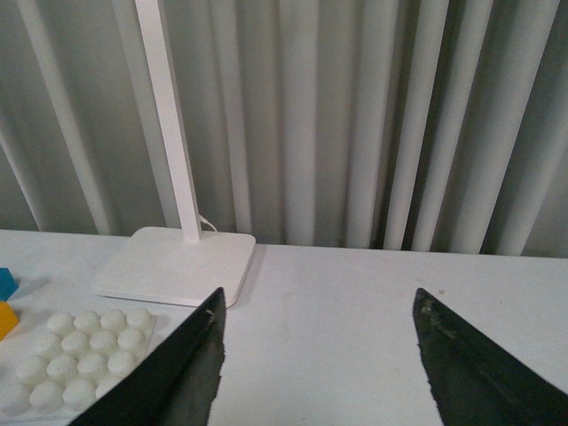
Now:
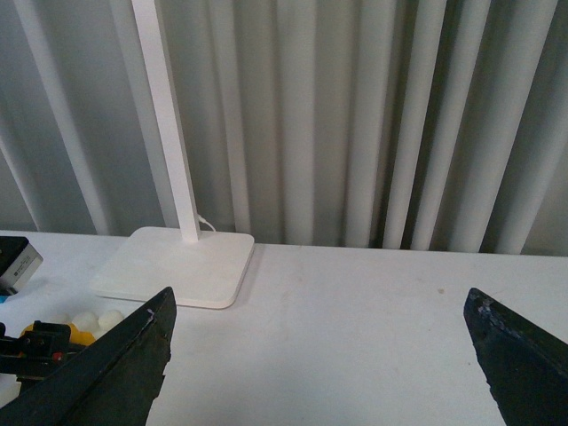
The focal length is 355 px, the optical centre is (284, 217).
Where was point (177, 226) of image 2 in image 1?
[178, 226]
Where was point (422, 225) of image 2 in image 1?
[422, 226]
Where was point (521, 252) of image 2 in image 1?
[521, 253]
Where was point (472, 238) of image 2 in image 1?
[473, 239]
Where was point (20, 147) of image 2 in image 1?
[22, 147]
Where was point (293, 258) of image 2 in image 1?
[294, 259]
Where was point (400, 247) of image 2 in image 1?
[401, 248]
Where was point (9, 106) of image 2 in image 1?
[11, 106]
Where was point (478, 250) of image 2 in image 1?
[479, 252]
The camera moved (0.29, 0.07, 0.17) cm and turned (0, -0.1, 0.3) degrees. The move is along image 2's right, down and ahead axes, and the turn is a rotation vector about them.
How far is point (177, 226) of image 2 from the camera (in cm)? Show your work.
Same point in image 1: (178, 226)
Lens distortion: small
Without the rotation = (178, 226) rotated by (0, 0.1, -0.3) degrees = (179, 227)
Parallax in x = 179 - 177 = 2 px, too small to triangulate
Estimated depth ≈ 67.3 cm
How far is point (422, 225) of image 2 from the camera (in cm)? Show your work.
Same point in image 1: (422, 226)
Lens distortion: small
Without the rotation = (422, 226) rotated by (0, 0.1, -0.3) degrees = (423, 225)
Parallax in x = 423 - 422 = 1 px, too small to triangulate
Estimated depth ≈ 58.9 cm
